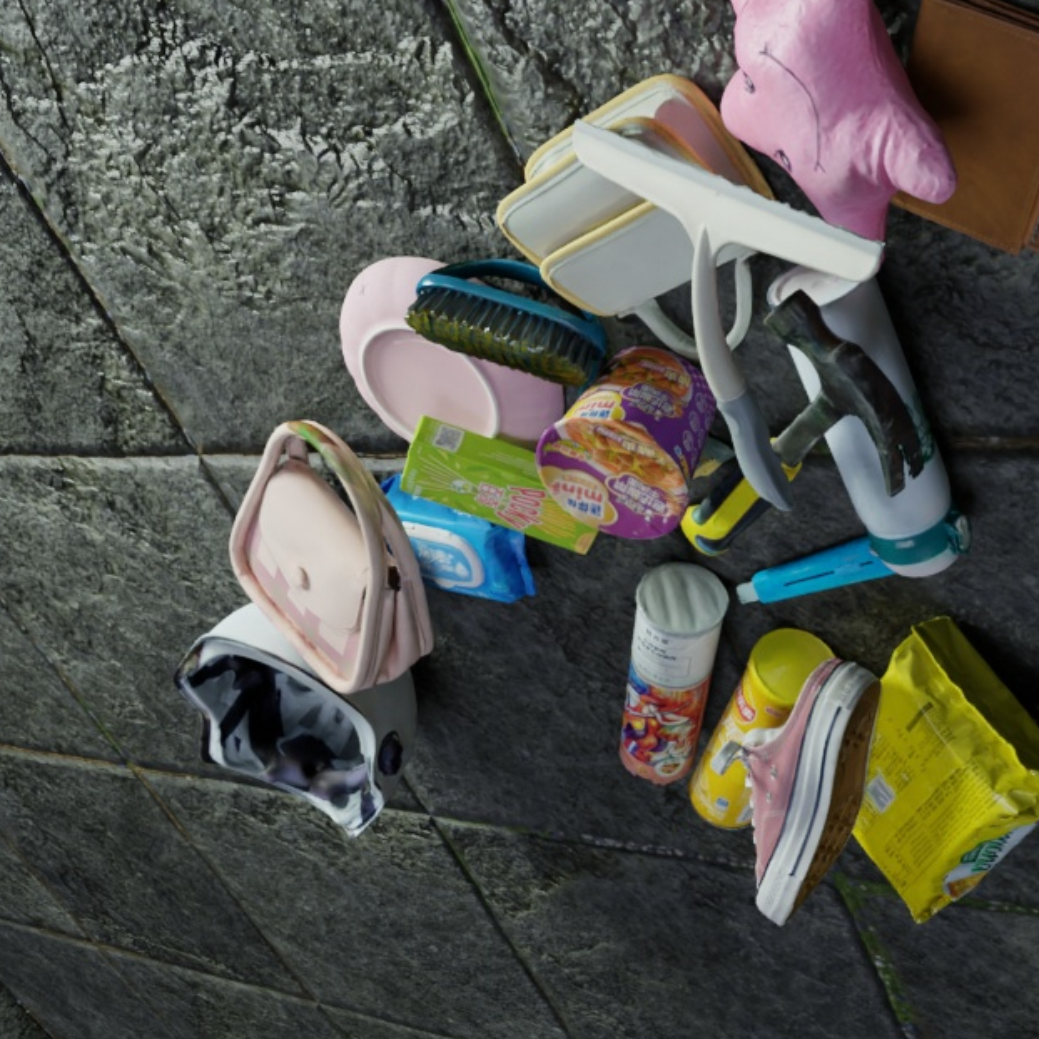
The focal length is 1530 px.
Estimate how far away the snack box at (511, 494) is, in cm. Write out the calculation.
Edges: (405, 461), (597, 531)
Actual size across the line of sight ≈ 15.6 cm
Size in the image = √((597 - 405)² + (531 - 461)²) = 204 px
Distance = focal length × actual size / size in the image = 1530 × 15.6 / 204 = 117.0 cm
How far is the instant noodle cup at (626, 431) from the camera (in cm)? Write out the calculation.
Edges: (668, 351), (586, 524)
Actual size across the line of sight ≈ 13.1 cm
Size in the image = √((668 - 586)² + (524 - 351)²) = 191 px
Distance = focal length × actual size / size in the image = 1530 × 13.1 / 191 = 104.9 cm
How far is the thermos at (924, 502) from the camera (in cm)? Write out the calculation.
Edges: (818, 293), (924, 577)
Actual size across the line of sight ≈ 19.4 cm
Size in the image = √((924 - 818)² + (577 - 293)²) = 303 px
Distance = focal length × actual size / size in the image = 1530 × 19.4 / 303 = 98.0 cm
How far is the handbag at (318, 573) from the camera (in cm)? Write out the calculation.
Edges: (268, 441), (430, 653)
Actual size across the line of sight ≈ 22.1 cm
Size in the image = √((430 - 268)² + (653 - 441)²) = 267 px
Distance = focal length × actual size / size in the image = 1530 × 22.1 / 267 = 126.6 cm
